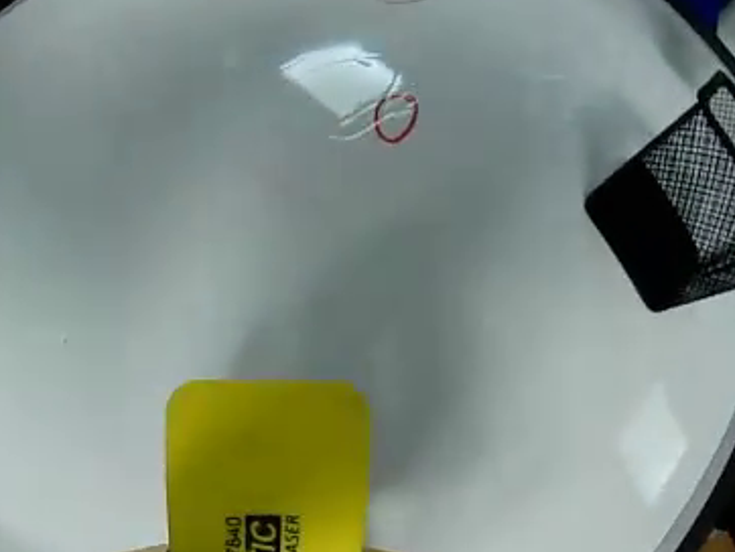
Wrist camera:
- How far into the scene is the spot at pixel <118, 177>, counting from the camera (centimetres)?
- 17.1 cm
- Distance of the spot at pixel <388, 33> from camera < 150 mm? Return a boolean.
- false
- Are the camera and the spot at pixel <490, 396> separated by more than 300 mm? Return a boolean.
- false
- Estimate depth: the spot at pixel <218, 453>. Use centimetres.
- 8.1 cm
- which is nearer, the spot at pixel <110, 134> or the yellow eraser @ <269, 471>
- the yellow eraser @ <269, 471>
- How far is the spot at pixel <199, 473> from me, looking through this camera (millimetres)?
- 79 mm
